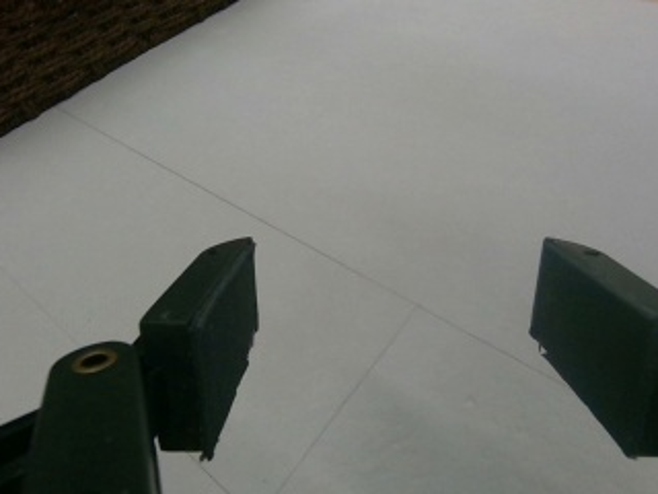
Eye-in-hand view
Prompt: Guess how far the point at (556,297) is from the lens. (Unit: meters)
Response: Around 0.089 meters.

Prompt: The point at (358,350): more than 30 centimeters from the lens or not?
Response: no

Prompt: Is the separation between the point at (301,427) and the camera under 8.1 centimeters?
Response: no

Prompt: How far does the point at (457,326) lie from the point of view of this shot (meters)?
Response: Roughly 0.168 meters from the viewpoint.

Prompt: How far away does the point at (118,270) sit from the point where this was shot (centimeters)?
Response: 21.3 centimeters, roughly.

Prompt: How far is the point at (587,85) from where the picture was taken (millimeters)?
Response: 249 millimeters or so.

